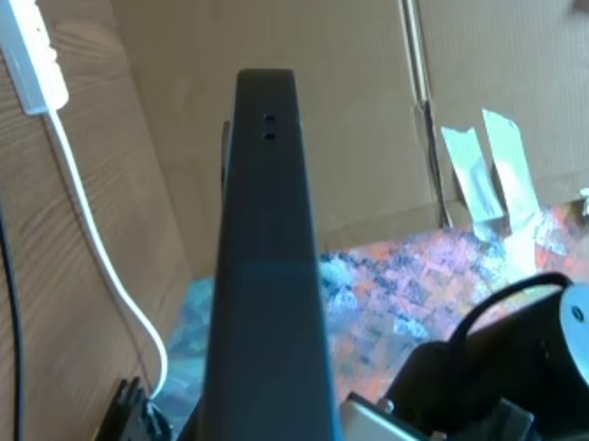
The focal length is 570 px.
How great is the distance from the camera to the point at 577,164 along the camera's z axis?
951 mm

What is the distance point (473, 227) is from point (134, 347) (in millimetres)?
614

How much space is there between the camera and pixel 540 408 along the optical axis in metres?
0.23

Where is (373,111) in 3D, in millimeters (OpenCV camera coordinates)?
(124, -173, 913)

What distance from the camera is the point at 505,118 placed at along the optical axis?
92.3 cm

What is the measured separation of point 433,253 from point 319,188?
233 mm

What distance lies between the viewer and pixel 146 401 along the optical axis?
23.08 inches

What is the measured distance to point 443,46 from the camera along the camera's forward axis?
34.84 inches

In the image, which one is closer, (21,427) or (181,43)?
(21,427)

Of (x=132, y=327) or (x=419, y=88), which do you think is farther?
(x=419, y=88)

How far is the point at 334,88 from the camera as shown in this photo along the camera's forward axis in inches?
35.44

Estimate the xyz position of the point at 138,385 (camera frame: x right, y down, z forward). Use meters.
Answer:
(-0.162, 0.170, 0.582)

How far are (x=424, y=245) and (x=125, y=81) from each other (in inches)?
21.99

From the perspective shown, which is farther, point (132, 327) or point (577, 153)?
point (577, 153)

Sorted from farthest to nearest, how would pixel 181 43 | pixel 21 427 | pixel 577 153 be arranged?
pixel 577 153, pixel 181 43, pixel 21 427

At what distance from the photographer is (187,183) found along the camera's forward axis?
94.3cm

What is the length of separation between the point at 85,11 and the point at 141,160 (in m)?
0.21

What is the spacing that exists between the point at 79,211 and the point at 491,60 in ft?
2.16

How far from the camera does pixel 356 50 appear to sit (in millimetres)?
883

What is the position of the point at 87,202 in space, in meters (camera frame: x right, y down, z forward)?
(-0.211, -0.018, 0.572)

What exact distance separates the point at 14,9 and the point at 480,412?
0.47 metres

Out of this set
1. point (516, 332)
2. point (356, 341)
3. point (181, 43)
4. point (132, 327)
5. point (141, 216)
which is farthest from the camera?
point (356, 341)

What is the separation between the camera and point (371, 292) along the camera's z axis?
1020 mm
